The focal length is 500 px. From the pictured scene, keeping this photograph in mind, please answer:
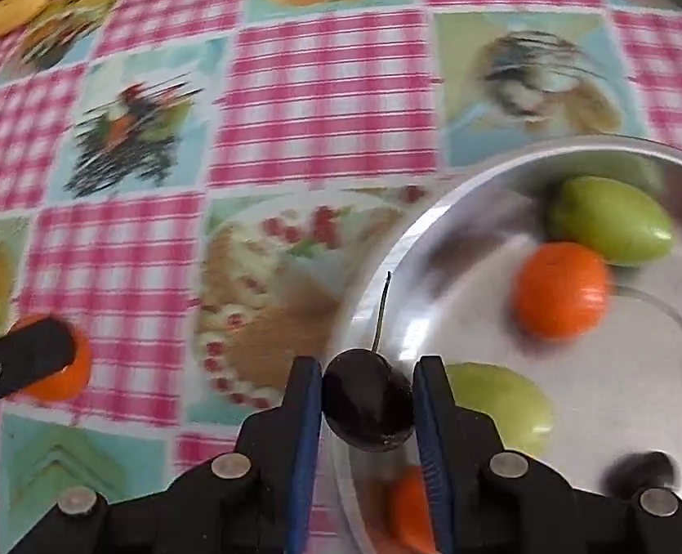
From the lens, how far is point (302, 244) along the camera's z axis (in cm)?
24.1

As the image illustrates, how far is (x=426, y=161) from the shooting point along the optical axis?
0.24 meters

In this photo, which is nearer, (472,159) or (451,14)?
(472,159)

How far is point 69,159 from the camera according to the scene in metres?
0.29

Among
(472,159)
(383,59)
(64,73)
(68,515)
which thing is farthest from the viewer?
(64,73)

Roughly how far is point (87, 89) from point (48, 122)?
1.53 inches

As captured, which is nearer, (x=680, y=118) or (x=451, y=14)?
(x=680, y=118)

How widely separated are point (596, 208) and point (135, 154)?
25.5 centimetres

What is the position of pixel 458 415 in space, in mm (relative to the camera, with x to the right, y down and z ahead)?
(24, 28, 98)

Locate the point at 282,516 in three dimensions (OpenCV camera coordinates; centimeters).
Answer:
(-1.0, 3.9, 7.4)

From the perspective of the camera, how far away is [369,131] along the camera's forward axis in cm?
25.9

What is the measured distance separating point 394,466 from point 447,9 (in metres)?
0.26

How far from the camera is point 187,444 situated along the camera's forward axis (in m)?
0.22

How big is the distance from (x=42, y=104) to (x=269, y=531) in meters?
0.37

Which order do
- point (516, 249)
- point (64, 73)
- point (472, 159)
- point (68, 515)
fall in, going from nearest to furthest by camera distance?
point (68, 515)
point (516, 249)
point (472, 159)
point (64, 73)

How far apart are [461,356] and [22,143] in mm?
334

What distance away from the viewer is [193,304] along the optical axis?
240 millimetres

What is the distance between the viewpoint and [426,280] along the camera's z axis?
0.22m

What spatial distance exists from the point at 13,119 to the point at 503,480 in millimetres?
409

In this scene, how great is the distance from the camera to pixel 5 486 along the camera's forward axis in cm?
22.0

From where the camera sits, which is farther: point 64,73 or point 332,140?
point 64,73

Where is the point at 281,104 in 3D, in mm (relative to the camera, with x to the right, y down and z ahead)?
(-35, -99, 275)

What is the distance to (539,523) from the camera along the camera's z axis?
0.07m
